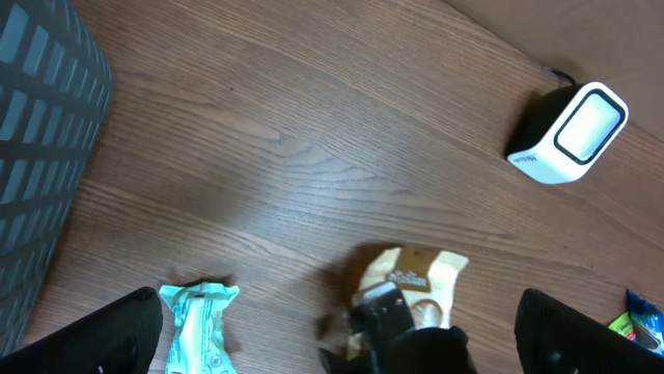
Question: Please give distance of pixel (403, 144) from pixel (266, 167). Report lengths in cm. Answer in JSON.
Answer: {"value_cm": 18.1}

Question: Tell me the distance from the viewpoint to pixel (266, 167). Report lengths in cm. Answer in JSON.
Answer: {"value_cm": 39.4}

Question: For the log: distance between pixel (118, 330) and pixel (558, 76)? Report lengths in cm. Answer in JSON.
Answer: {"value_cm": 62.5}

